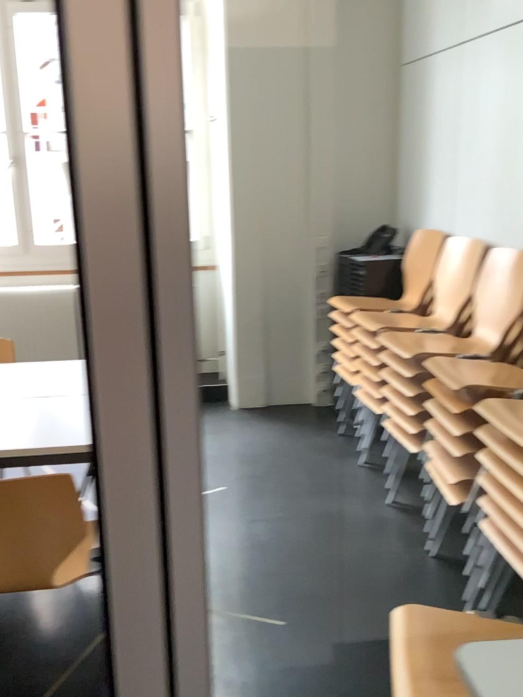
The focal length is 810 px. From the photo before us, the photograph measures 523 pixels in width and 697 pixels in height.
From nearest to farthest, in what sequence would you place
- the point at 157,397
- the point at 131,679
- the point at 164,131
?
the point at 164,131, the point at 157,397, the point at 131,679

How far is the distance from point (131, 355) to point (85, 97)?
217mm

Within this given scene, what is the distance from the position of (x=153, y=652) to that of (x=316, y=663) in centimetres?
199

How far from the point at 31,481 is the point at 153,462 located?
161 cm

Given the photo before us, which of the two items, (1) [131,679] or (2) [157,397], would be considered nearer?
(2) [157,397]

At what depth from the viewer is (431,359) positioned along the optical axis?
8.33 ft

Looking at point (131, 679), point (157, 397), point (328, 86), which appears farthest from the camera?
point (328, 86)

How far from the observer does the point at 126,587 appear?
2.49 feet

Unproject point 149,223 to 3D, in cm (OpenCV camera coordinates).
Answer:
(-9, -11, 68)

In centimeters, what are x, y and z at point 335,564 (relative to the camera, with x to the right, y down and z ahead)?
(26, 74, 276)

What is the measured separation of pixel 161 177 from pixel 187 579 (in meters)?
0.37

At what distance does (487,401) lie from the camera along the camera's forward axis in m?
2.44

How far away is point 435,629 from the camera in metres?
2.02

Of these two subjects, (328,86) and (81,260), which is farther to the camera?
(328,86)

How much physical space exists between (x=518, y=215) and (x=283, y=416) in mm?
1493

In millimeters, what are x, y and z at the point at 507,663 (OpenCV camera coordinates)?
(381, 489, 1239)

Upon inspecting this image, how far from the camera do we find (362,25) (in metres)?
2.32

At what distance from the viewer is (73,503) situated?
95.4 inches

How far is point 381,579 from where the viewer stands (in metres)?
2.80

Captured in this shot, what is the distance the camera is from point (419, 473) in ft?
8.46

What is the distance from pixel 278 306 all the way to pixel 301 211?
285 millimetres

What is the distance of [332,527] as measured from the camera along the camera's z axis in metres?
2.64
